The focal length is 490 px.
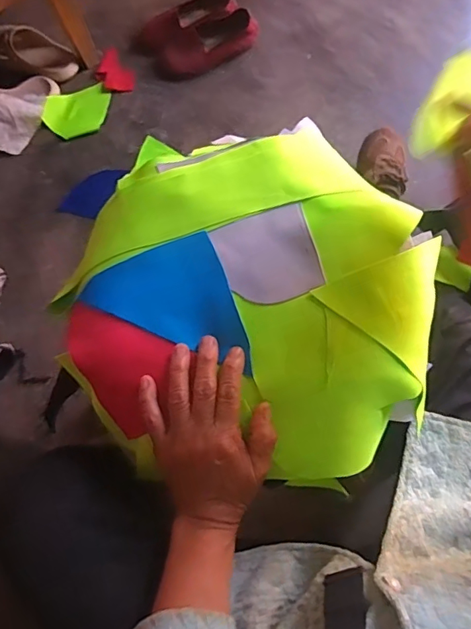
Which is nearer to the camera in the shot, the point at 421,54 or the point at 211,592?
the point at 211,592

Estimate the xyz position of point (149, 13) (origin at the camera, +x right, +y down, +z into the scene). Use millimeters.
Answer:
(-199, -692, 1118)

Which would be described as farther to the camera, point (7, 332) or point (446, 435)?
point (7, 332)

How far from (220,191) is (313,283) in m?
0.127

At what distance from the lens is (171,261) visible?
0.459 m

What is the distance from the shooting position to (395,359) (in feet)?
1.436

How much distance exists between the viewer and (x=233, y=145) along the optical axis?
0.498 m

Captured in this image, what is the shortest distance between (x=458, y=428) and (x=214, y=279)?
0.300 metres

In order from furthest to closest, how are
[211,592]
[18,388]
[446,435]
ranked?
[18,388] > [446,435] > [211,592]

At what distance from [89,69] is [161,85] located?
0.536 feet

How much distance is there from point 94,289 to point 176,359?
10.7cm

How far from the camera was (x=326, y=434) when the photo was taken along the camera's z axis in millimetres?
425

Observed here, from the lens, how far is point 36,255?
37.74 inches

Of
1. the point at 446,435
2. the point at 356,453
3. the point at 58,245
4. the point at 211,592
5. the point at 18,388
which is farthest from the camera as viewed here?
the point at 58,245

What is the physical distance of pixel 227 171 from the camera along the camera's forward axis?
1.558ft

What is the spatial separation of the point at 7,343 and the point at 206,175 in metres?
0.593

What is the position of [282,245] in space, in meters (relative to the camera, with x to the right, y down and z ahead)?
(0.043, -0.064, 0.449)

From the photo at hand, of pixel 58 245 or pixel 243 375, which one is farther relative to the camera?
pixel 58 245

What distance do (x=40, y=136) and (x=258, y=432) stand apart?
88.5cm

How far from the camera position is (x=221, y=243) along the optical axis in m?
0.454

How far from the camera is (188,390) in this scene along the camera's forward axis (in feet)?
1.355

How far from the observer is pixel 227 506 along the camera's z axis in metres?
0.409

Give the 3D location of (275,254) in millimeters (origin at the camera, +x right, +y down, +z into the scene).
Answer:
(37, -55, 447)
